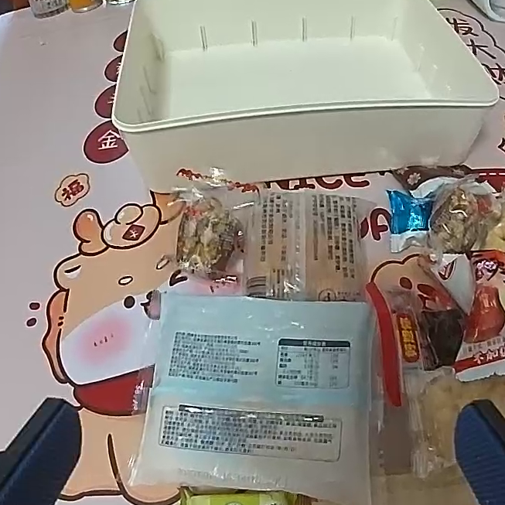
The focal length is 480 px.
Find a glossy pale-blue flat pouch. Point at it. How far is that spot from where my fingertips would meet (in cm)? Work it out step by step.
Where the fingertips would meet: pixel (261, 396), depth ≈ 13.1 cm
Glossy pale-blue flat pouch: pixel (262, 381), depth ≈ 27.8 cm
Ahead = object depth - fingertip depth = 27.8 - 13.1 = 14.7 cm
Right of the fingertips ≈ 0.1 cm
Down from the fingertips ≈ 3.0 cm
Straight-line distance = sqrt(ahead^2 + right^2 + down^2) = sqrt(14.7^2 + 0.1^2 + 3.0^2) = 15.0 cm
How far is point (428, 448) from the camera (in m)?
0.24
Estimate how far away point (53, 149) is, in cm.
44.7
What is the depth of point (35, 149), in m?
0.45
